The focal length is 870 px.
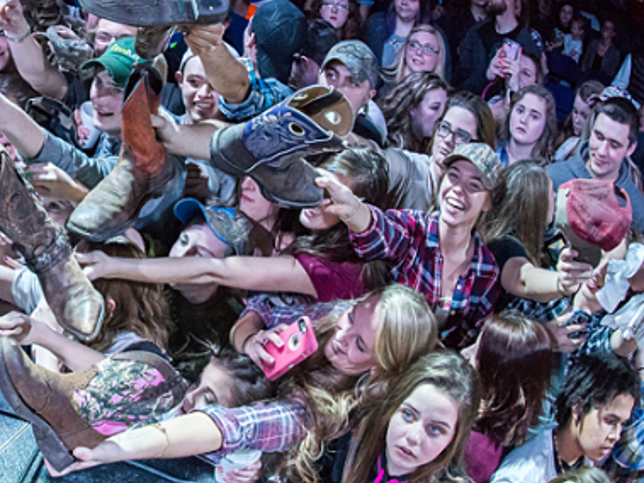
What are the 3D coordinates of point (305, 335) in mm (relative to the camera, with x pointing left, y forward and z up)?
(48, 2280, -243)

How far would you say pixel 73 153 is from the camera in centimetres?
226

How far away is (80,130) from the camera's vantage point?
96.9 inches

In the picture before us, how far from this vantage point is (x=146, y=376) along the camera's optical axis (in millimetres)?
2243

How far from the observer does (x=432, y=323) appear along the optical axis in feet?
7.53

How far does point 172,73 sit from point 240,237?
0.53 m

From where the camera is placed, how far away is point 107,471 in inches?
90.9

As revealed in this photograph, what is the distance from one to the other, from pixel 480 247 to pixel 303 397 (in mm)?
626

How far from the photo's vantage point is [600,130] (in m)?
2.84

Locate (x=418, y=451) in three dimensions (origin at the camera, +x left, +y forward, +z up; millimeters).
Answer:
(-231, 2229, -516)

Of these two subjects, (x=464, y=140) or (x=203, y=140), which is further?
(x=464, y=140)

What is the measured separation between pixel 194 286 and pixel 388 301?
524mm

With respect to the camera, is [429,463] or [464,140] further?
[464,140]

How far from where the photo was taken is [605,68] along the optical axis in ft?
12.8

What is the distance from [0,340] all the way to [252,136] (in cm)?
77

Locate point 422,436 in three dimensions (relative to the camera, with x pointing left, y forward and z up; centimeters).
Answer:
(-24, 222, -48)

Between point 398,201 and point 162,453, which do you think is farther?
point 398,201

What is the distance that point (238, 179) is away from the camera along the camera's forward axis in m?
2.28

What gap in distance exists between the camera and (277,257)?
235cm

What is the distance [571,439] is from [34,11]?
78.8 inches

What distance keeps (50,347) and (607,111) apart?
1823mm
